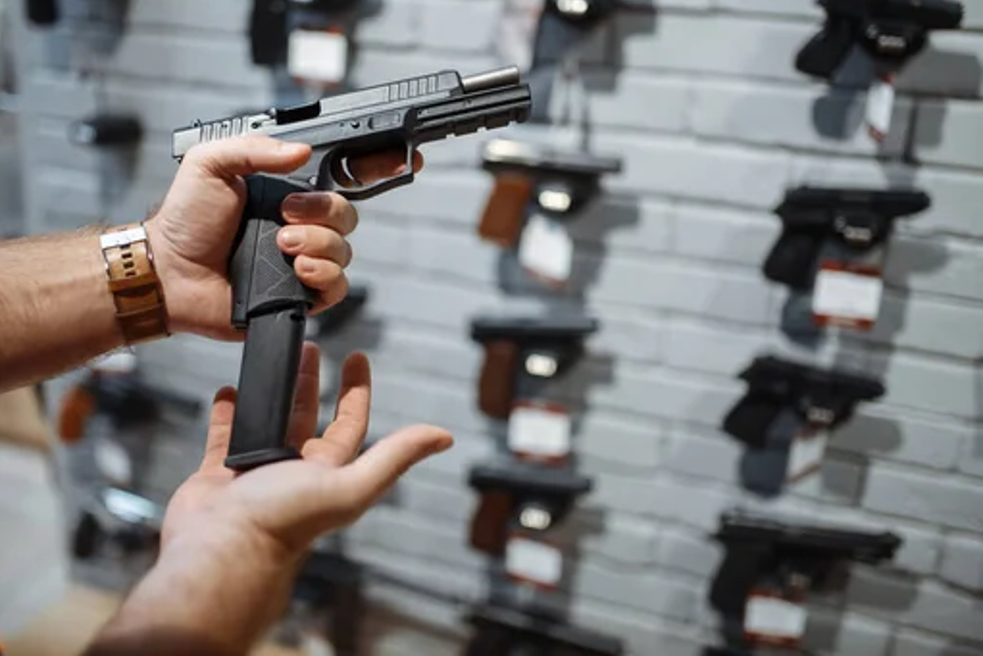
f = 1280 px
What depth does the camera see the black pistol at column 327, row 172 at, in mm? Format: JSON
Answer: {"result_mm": 694}
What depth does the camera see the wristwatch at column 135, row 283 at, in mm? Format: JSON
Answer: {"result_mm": 720}
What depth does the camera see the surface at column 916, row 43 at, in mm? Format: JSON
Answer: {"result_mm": 785}
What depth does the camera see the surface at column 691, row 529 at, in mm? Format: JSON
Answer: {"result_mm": 948}
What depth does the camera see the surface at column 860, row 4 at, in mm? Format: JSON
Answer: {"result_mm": 785}
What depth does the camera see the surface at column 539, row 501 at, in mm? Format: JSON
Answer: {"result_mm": 960}
